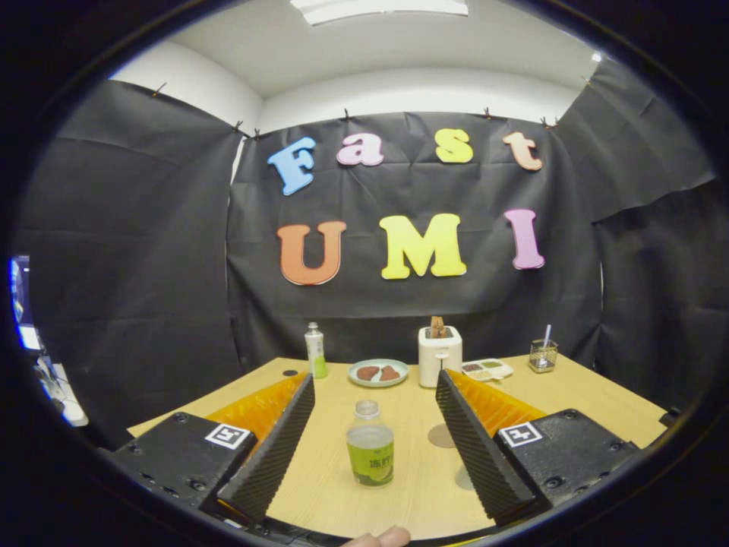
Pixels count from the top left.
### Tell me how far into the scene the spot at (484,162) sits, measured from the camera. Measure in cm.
94.5 cm

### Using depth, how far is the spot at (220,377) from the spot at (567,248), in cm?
165.0 cm

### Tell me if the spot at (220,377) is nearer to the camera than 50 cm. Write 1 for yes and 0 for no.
0

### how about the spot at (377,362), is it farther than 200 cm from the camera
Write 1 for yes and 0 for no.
0

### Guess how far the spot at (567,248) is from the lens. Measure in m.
0.822 m

